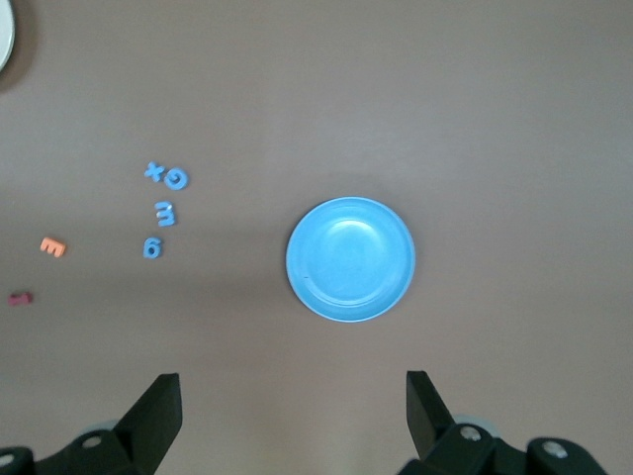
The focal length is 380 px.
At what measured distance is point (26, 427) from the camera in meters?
0.649

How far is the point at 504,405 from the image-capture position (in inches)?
25.86

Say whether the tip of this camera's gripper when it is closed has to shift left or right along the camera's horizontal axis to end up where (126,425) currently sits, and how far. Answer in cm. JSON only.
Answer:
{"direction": "left", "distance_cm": 4.7}

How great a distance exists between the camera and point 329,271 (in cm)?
61.4

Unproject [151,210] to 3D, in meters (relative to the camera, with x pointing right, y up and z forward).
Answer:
(-0.263, 0.045, 0.600)

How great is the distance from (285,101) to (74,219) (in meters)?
0.380

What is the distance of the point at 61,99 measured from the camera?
22.56 inches

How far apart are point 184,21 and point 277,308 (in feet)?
1.503

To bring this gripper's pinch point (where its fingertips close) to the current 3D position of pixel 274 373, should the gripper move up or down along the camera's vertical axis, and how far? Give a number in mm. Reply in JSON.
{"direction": "down", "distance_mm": 166}

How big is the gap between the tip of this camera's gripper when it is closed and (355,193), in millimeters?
463

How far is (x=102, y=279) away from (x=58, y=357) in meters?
0.158

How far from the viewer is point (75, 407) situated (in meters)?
0.645

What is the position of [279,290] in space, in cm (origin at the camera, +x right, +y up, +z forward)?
(-6.4, -8.3, 62.3)

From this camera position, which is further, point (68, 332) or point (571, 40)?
point (68, 332)

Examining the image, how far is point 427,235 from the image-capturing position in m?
0.612

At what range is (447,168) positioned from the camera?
59.8cm

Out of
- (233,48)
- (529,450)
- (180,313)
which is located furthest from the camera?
(180,313)

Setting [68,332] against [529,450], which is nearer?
[529,450]

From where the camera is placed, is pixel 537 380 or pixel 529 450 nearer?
pixel 529 450

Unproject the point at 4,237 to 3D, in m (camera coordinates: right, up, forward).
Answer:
(-0.499, 0.003, 0.601)

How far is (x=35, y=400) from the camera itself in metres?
0.642

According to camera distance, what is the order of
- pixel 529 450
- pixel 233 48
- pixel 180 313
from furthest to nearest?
pixel 180 313, pixel 233 48, pixel 529 450

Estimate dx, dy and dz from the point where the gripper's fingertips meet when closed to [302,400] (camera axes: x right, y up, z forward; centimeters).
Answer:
(-1.7, -21.5, 48.6)

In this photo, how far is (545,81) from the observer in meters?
0.581

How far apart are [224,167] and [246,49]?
17.8 centimetres

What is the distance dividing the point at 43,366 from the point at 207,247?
34.7 cm

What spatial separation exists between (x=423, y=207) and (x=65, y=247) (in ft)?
1.882
